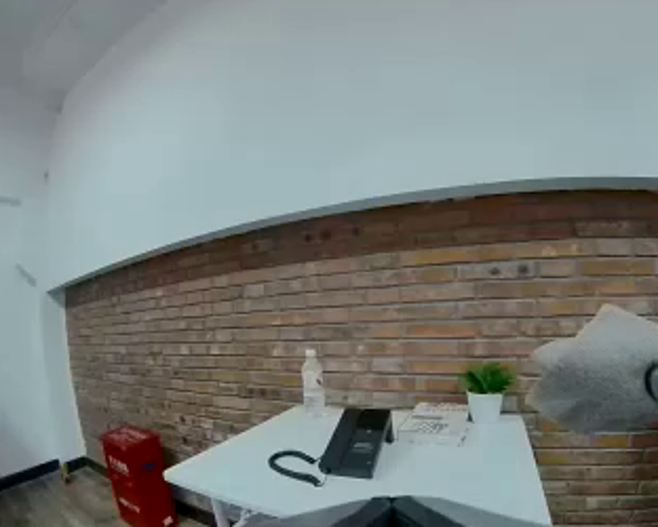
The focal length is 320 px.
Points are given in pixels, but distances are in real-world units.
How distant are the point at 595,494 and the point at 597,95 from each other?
121.3 centimetres

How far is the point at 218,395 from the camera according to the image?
135.3cm

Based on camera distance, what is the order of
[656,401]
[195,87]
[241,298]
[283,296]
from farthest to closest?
1. [195,87]
2. [241,298]
3. [283,296]
4. [656,401]

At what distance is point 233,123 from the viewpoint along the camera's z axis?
1.28m

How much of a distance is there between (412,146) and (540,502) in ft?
3.06

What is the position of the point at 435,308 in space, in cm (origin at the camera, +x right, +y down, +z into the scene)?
(33.4, 13.6, 95.9)

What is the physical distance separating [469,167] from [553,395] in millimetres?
788

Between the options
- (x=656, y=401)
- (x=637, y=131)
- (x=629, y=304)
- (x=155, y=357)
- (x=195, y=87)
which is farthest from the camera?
(x=155, y=357)

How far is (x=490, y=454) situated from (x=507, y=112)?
2.960 feet

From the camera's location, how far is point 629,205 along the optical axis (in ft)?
2.38

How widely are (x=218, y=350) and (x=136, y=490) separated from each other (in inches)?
34.58

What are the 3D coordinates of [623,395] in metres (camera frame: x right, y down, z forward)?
(0.188, 0.075, 0.139)

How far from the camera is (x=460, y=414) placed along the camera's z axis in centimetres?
77.2

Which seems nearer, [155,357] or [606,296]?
[606,296]

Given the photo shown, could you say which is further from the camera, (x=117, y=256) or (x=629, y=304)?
(x=117, y=256)

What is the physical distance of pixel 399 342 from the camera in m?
1.00

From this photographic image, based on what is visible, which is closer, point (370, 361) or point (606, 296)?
point (606, 296)

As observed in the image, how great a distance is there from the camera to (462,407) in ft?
2.71

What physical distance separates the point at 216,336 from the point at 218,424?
41.6 centimetres

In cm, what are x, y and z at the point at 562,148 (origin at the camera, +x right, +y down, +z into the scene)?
(59.6, -34.0, 72.1)

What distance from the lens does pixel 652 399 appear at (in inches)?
4.95

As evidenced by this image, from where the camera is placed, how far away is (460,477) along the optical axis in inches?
19.16

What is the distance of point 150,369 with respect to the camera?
1618 mm
